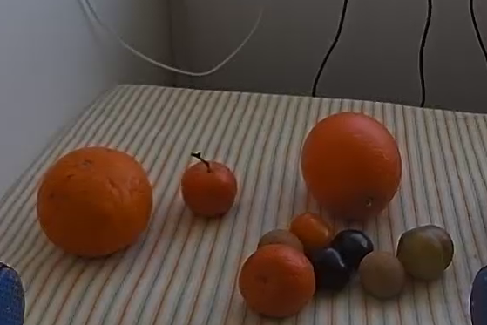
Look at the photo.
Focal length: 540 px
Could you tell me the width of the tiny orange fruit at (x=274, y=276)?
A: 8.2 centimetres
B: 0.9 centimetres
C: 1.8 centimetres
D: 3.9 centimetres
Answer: D: 3.9 centimetres
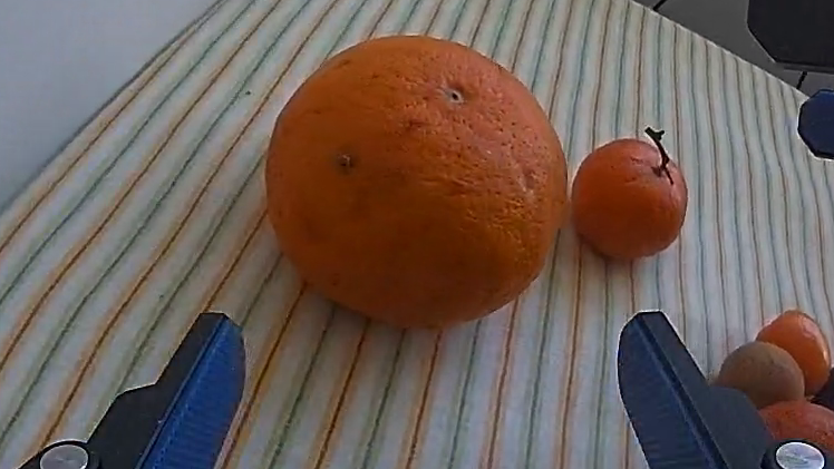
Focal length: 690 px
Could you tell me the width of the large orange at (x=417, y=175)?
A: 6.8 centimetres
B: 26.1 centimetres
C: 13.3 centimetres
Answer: A: 6.8 centimetres
